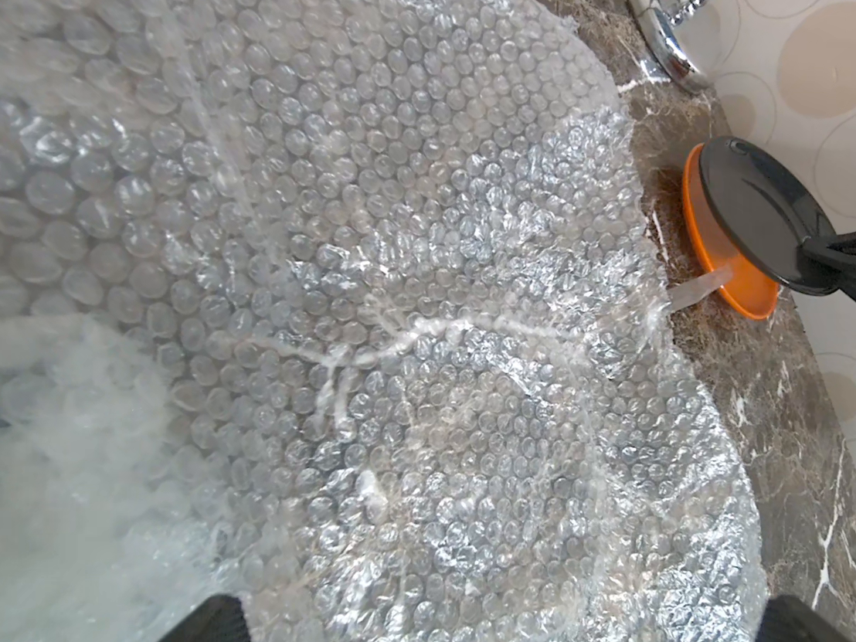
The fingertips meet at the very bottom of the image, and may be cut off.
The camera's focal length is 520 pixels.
How far ahead of the fingertips, in the direction they point, is the orange plate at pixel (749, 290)? Measure in mm. Return JSON.
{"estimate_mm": 339}
How far apart sideways are the gripper tips and the orange plate, and in what direction? Measure in mm. Return JSON. Use signs: + is left.
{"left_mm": -210}
